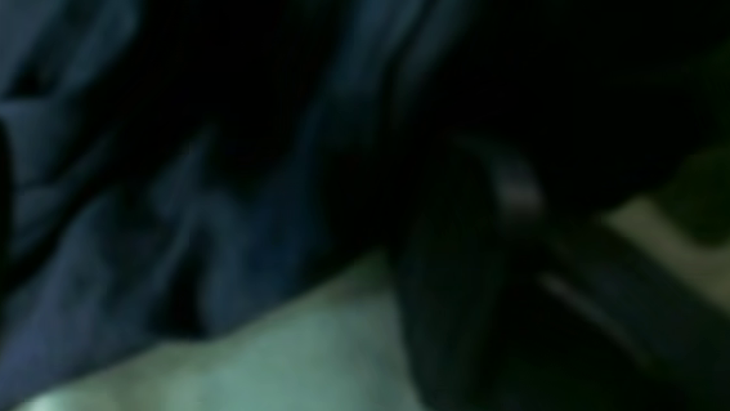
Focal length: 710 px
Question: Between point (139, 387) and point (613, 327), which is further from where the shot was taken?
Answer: point (139, 387)

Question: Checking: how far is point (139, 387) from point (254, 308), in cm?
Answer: 3.2 cm

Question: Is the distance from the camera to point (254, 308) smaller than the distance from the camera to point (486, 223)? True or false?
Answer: false

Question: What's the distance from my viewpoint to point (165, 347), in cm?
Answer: 13.6 cm

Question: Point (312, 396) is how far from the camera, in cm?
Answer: 12.5 cm

